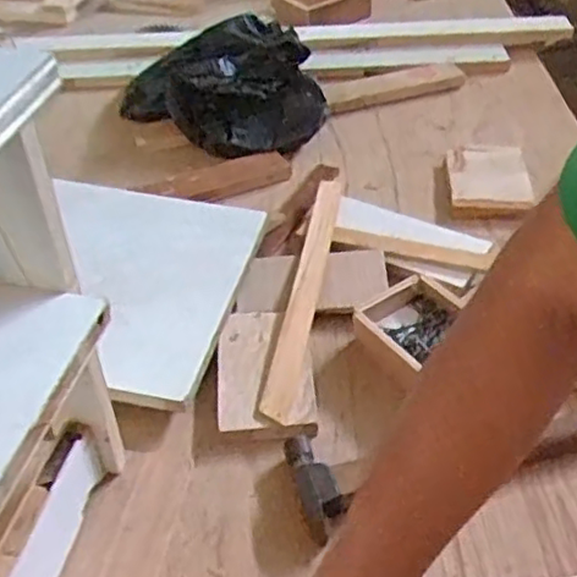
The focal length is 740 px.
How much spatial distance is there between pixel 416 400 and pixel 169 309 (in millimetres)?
380

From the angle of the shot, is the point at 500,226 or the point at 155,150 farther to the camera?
the point at 155,150

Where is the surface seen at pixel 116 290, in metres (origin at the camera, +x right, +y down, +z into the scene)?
(-0.174, 0.002, 0.749)

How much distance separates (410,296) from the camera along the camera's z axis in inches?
28.65

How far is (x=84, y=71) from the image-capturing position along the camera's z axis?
1192 mm

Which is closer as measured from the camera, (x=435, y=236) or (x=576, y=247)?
(x=576, y=247)

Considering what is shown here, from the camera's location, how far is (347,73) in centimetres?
112.7

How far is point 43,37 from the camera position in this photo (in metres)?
1.300

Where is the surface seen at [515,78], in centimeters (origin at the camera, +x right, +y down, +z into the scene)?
(34.5, -31.9, 111.7)

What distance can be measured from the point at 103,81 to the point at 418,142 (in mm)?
521

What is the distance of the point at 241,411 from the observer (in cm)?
64.6

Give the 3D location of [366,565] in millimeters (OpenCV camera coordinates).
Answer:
(45, 161, 427)

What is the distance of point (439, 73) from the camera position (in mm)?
1147

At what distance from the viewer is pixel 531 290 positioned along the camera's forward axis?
0.397m

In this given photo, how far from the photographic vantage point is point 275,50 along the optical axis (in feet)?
3.396

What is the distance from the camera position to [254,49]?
1.029 m

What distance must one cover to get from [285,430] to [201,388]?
3.58 inches

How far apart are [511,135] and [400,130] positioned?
0.152 m

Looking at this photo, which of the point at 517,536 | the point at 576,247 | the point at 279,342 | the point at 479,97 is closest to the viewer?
the point at 576,247

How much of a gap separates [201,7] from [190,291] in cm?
89.8

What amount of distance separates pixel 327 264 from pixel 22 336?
1.295 ft

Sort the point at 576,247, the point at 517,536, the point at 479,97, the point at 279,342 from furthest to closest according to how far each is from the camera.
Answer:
the point at 479,97
the point at 279,342
the point at 517,536
the point at 576,247

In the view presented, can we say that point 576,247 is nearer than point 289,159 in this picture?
Yes
